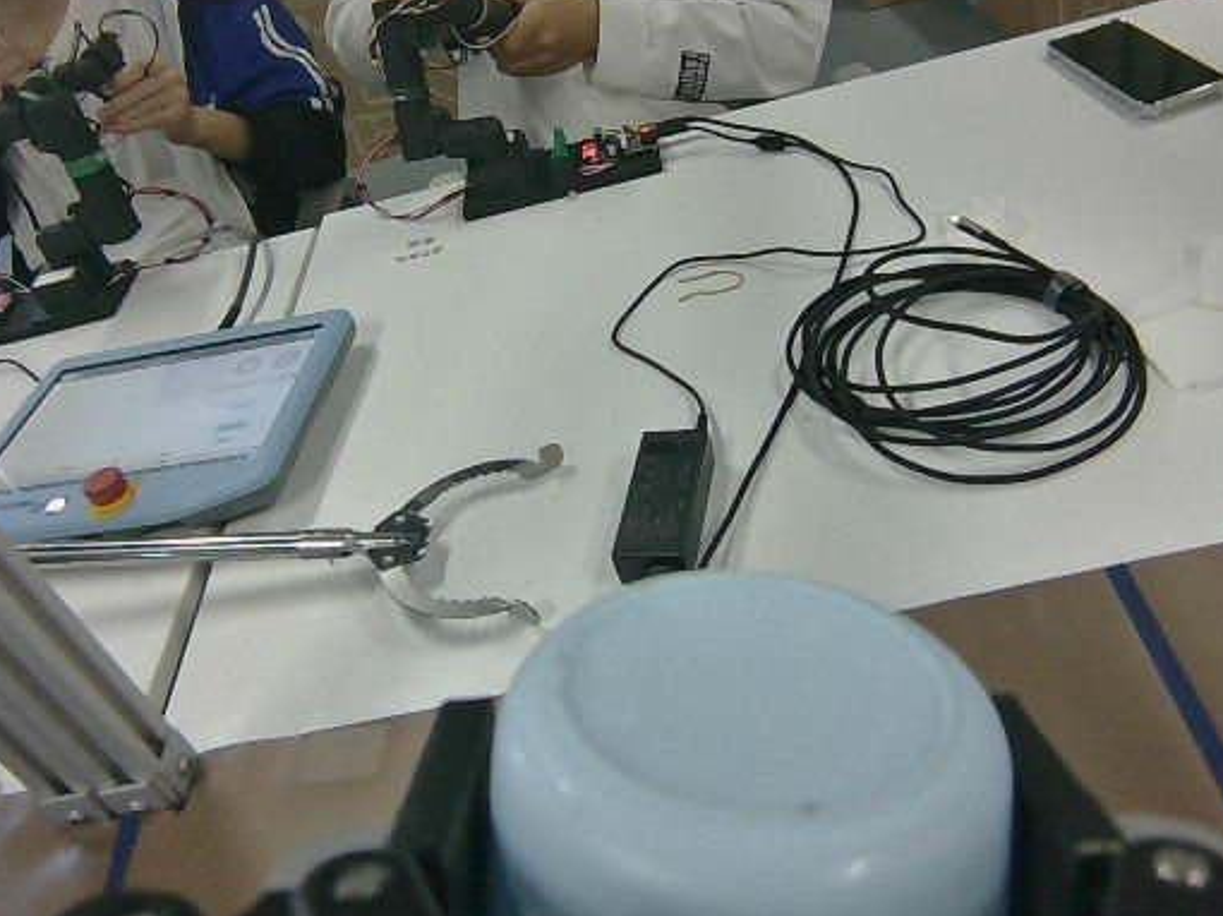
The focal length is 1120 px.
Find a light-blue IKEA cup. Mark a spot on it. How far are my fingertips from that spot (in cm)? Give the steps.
Where the fingertips would meet: at (727, 751), depth ≈ 16.0 cm
Light-blue IKEA cup: at (732, 746), depth ≈ 11.5 cm
Ahead = object depth - fingertip depth = 11.5 - 16.0 = -4.5 cm
Right of the fingertips ≈ -0.3 cm
Down from the fingertips ≈ -1.7 cm
Straight-line distance = √(ahead² + right² + down²) = √((-4.5)² + (-0.3)² + (-1.7)²) = 4.8 cm
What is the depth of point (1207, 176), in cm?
83.7
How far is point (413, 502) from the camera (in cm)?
75.1
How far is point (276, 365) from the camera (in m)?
0.893
